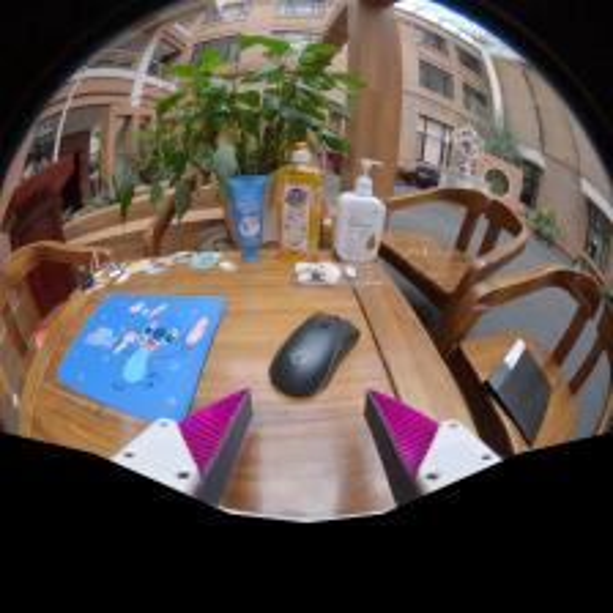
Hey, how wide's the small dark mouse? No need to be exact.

0.06 m.

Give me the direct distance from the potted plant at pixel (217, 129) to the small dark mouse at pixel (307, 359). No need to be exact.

0.79 m.

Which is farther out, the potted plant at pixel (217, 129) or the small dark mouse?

The potted plant.

